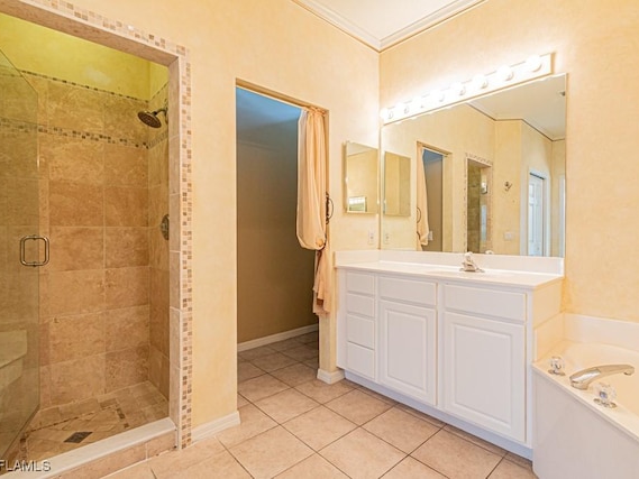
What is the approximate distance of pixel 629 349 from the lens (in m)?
1.65

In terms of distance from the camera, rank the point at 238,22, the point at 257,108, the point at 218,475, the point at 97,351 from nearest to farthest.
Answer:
the point at 218,475 → the point at 238,22 → the point at 97,351 → the point at 257,108

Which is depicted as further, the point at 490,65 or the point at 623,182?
the point at 490,65

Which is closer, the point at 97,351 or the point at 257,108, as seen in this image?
the point at 97,351

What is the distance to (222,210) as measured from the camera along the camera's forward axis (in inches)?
76.2

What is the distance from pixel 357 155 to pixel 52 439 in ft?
8.60

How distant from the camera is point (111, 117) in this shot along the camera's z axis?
2.39 meters

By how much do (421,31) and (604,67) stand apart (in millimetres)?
1314

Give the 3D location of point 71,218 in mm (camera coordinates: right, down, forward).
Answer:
(-1625, -140, 2239)

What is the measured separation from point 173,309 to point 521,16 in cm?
272

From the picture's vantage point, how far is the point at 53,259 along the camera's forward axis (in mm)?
2193

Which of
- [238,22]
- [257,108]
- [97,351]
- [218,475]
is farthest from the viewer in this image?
[257,108]

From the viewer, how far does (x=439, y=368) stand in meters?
1.90

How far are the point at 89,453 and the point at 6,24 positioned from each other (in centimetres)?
248

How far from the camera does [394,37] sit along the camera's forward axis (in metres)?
2.71

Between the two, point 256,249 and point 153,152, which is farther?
point 256,249

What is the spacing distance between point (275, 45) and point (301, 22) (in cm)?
33

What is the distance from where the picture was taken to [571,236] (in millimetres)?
1852

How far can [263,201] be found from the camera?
3491 mm

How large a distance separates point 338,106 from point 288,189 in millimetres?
1307

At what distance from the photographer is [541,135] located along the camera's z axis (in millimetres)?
2004

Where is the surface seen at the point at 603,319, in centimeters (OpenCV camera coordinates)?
(154, 43, 174)

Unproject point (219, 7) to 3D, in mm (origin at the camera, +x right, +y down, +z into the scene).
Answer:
(-564, -1317, 1903)
